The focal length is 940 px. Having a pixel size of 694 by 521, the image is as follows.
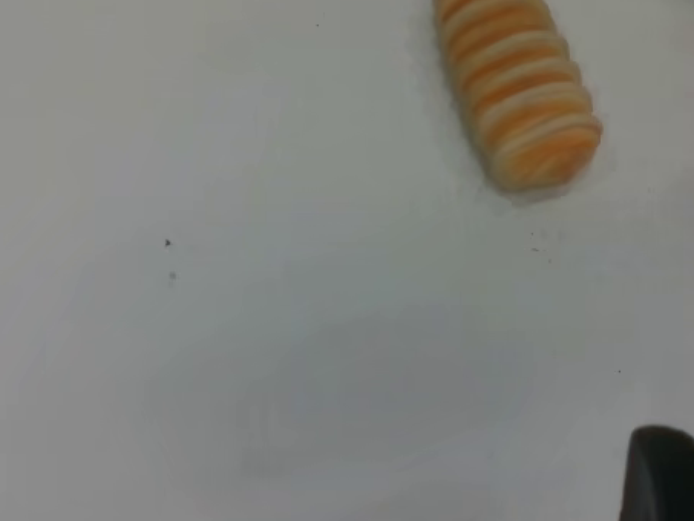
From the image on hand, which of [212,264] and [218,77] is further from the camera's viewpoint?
[218,77]

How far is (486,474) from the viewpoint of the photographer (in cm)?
43.0

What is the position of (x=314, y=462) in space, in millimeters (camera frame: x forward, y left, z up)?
(442, 15, -95)

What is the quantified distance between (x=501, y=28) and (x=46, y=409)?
0.30 meters

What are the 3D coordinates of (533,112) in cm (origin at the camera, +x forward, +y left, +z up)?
(47.1, -9.4, 7.5)

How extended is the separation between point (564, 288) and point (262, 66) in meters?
0.23

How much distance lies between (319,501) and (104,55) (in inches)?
12.06

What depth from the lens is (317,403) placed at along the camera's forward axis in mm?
456

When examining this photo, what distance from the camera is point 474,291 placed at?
0.47 m

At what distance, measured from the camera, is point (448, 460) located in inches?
17.13

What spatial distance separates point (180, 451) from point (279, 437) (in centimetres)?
4.8

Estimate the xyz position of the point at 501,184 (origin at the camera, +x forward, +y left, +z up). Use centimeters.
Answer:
(50.3, -8.3, 4.1)

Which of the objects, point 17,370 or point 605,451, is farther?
point 17,370

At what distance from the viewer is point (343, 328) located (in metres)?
0.47

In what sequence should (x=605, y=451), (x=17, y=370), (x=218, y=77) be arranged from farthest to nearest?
(x=218, y=77) > (x=17, y=370) > (x=605, y=451)

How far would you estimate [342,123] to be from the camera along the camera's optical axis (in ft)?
1.76

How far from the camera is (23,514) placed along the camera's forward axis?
44.8cm

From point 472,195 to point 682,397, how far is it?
5.93 inches

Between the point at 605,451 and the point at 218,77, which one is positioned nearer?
the point at 605,451

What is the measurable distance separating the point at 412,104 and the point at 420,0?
79 mm

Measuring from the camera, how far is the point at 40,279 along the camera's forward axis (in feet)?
1.67

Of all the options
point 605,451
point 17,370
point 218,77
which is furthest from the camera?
point 218,77

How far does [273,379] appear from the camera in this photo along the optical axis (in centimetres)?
46.5
